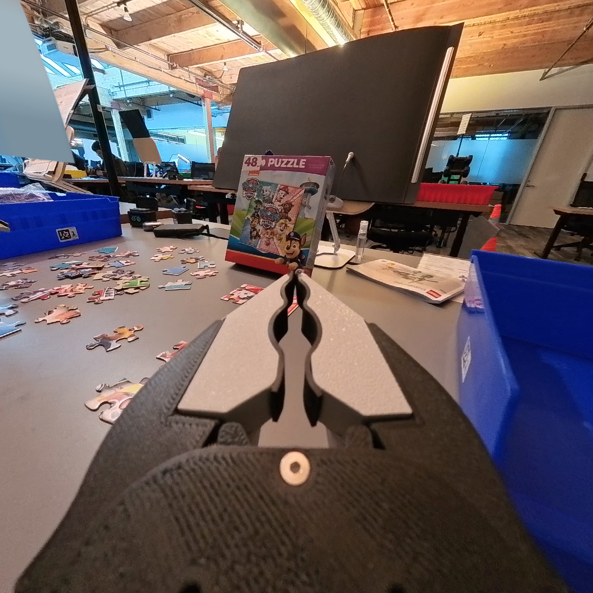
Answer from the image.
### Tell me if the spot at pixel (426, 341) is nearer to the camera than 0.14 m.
No.

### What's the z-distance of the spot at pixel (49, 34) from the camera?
Looks like 4.211 m.

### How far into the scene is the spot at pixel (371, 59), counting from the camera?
Looks like 0.447 m.

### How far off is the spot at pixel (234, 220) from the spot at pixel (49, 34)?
I'd say 6.975 m.

